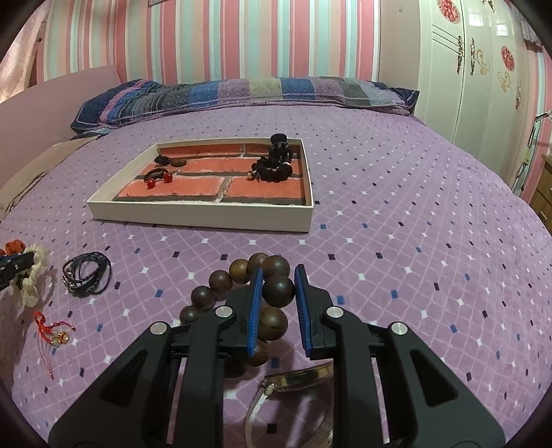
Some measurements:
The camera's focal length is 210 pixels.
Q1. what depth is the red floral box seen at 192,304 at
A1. Can't see any red floral box.

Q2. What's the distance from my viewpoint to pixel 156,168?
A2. 0.38 m.

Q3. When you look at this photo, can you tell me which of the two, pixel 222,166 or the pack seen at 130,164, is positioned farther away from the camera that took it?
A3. Not in the image.

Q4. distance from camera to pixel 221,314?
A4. 0.07 m.

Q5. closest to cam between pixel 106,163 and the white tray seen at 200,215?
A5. The white tray seen at 200,215.

